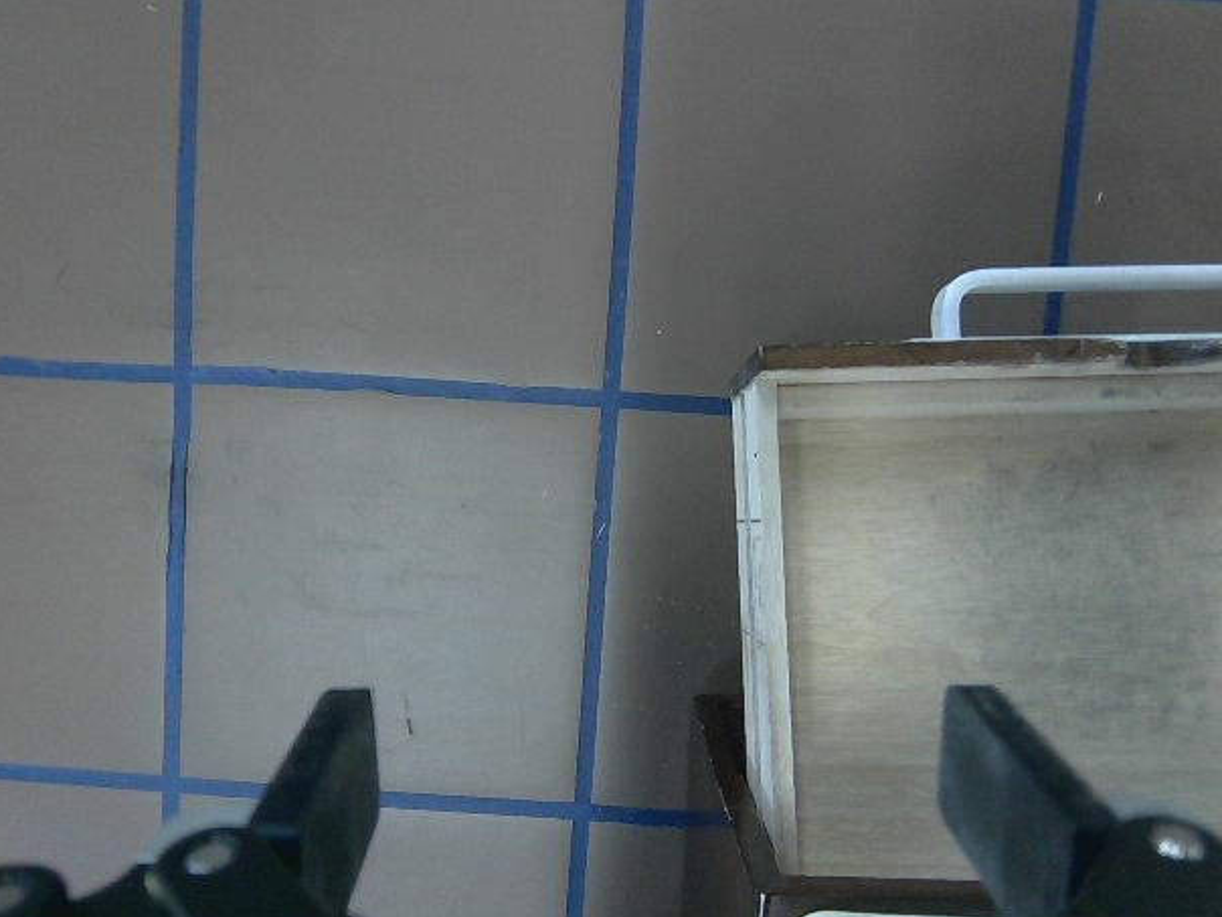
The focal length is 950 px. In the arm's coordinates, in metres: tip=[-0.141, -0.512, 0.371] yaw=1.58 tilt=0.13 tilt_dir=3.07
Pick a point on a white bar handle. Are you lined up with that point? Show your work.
White bar handle: at (1067, 276)
Going straight down, the gripper lands at: (621, 484)
Offset right in the picture ~ 0.183 m
Offset up in the picture ~ 0.096 m
Picture right, in the arm's axes = (cos(yaw), sin(yaw)) = (cos(1.58), sin(1.58)) = (-0.009, 1.000)
Picture up, in the arm's axes = (-sin(yaw), cos(yaw)) = (-1.000, -0.009)
Move = offset right * picture right + offset up * picture up = 0.183 * (-0.009, 1.000) + 0.096 * (-1.000, -0.009) = (-0.098, 0.182) m
Goal = tip + move = (-0.141, -0.512) + (-0.098, 0.182) = (-0.239, -0.330) m
Distance to move = sqrt((-0.098)**2 + 0.182**2) = 0.207 m
Lined up (within 0.02 m)? 0.207 >= 0.02, so no
